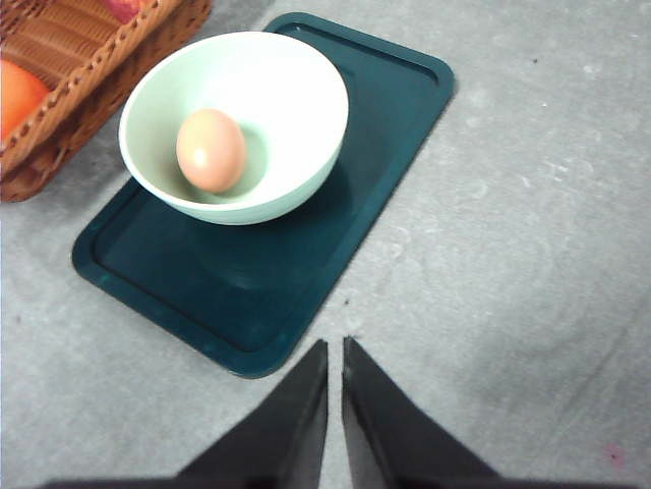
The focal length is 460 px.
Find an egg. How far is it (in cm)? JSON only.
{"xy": [211, 147], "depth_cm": 27.7}
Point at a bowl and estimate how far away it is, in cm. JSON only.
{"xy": [270, 80], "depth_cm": 30.7}
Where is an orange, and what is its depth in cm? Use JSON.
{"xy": [23, 91], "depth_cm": 30.5}
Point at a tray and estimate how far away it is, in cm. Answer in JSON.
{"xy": [238, 290], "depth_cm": 28.2}
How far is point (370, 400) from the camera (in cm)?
8.9
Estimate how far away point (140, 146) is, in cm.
27.0
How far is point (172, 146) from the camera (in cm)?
29.3
